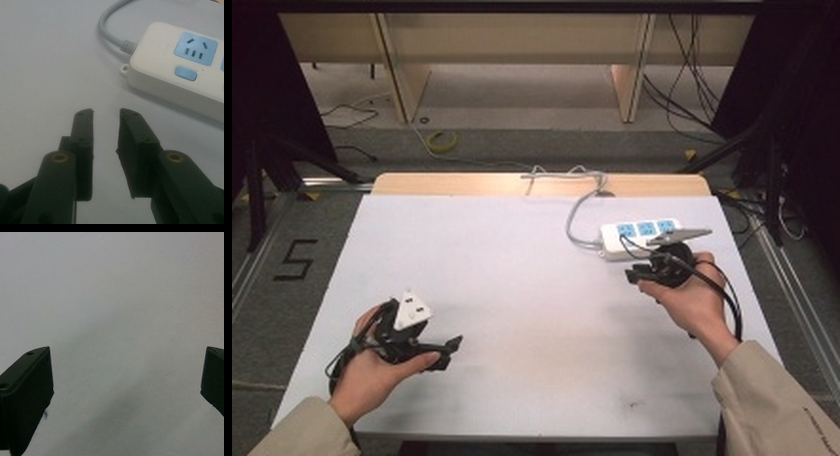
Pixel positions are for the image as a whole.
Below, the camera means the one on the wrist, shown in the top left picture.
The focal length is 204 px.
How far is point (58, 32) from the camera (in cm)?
24.8
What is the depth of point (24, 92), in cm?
21.0
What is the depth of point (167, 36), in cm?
19.8
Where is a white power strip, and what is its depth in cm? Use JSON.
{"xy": [218, 74], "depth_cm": 17.5}
